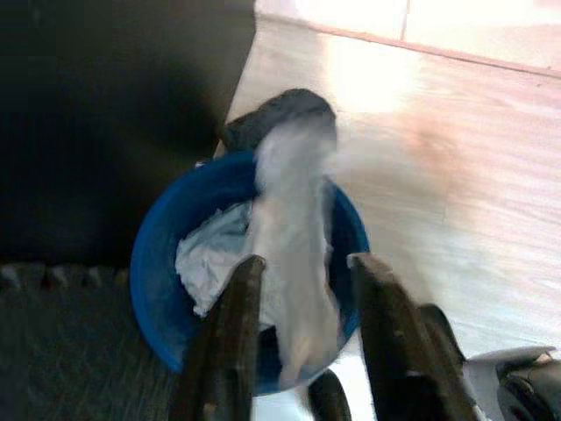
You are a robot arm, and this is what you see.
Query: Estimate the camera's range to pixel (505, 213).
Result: about 717 mm
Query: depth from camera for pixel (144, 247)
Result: about 427 mm
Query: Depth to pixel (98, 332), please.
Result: about 323 mm
